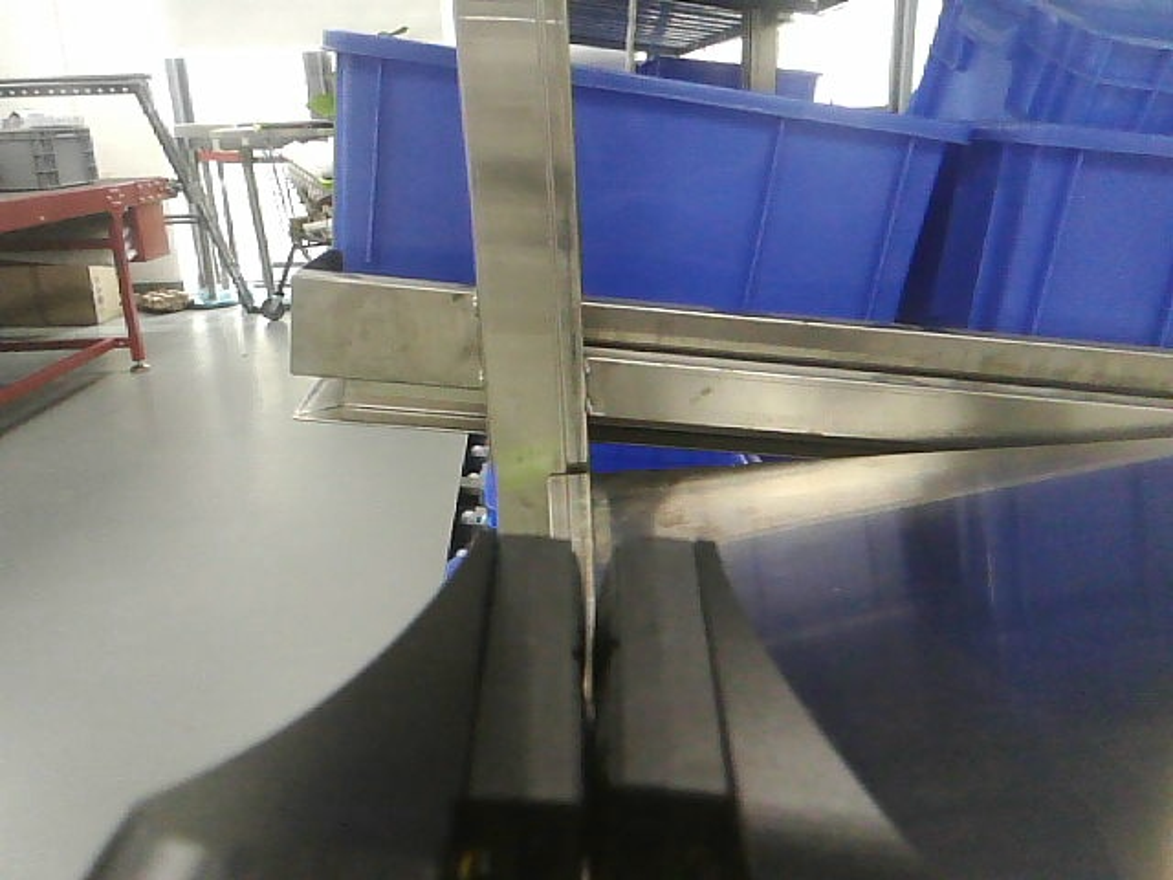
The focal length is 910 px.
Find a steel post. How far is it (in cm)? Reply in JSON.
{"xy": [523, 275], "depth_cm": 52.8}
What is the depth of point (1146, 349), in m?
0.63
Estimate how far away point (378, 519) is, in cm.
182.8
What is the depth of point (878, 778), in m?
0.30
